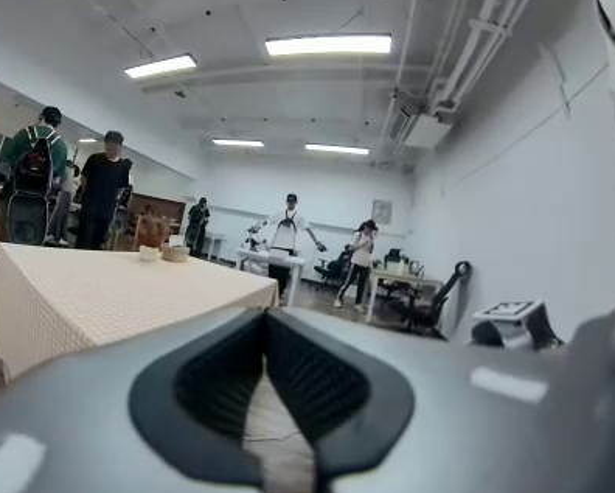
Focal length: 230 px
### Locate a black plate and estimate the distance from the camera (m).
Black plate not found

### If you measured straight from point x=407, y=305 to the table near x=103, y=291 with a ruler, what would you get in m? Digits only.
2.98

